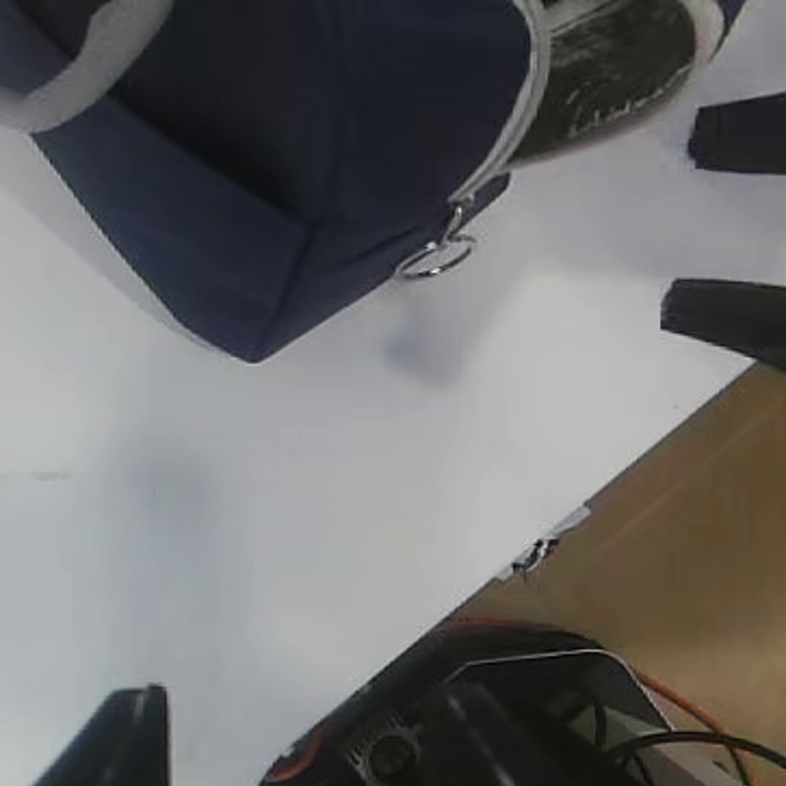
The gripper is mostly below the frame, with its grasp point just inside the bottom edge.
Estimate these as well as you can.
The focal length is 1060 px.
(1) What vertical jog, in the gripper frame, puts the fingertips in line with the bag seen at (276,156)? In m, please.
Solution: up by 0.05 meters
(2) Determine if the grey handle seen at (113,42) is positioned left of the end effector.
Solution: yes
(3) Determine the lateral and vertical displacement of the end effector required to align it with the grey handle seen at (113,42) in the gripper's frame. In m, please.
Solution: left by 0.04 meters and up by 0.08 meters
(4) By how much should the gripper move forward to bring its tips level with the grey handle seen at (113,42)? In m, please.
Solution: roughly 0.17 meters
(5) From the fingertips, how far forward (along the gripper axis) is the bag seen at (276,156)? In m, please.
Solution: roughly 0.18 meters
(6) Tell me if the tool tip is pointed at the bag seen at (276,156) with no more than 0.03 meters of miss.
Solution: no
